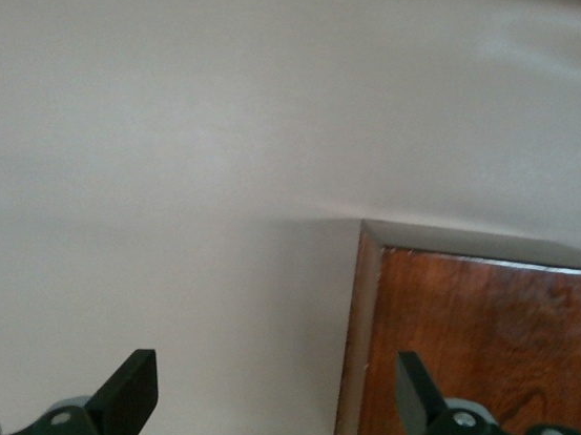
How far would I have to move to get from the box at pixel x=486, y=351 to point x=175, y=84 in a straight line? Round it.
Answer:
about 50 centimeters
nearer the camera? point x=393, y=308 or point x=95, y=210
Answer:
point x=393, y=308
Work out which of point x=325, y=397 and the box at pixel x=486, y=351 is closer to the camera.
Answer:
the box at pixel x=486, y=351
